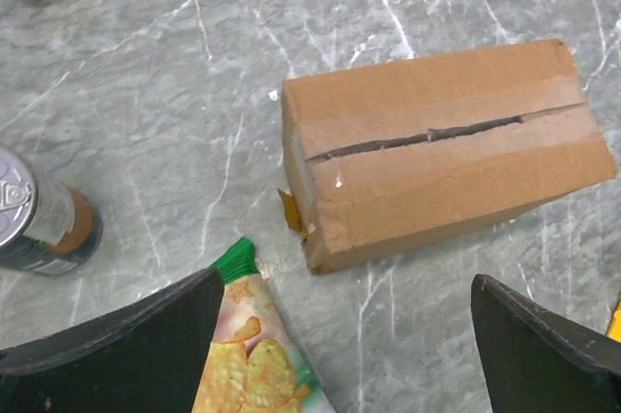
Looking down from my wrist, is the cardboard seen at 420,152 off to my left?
No
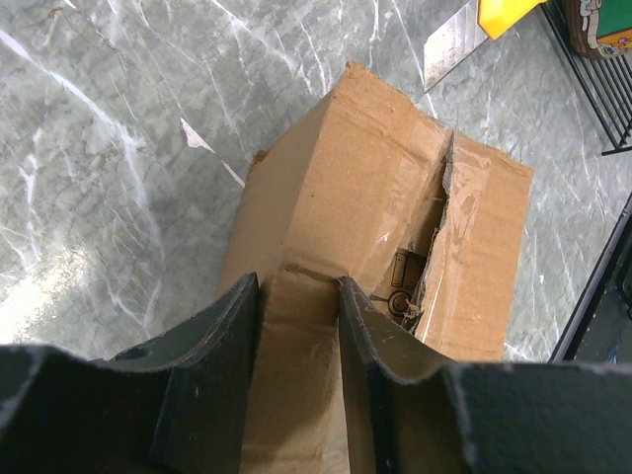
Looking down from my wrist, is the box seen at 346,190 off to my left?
No
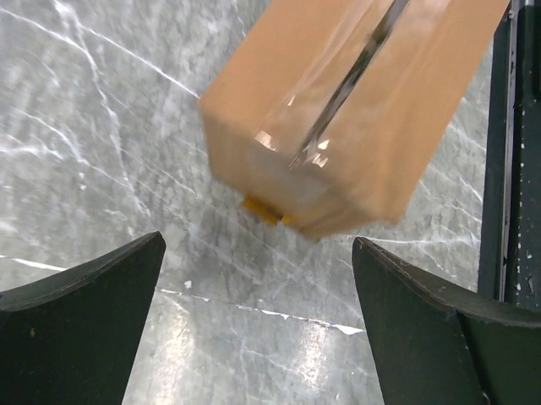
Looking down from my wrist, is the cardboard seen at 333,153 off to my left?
No
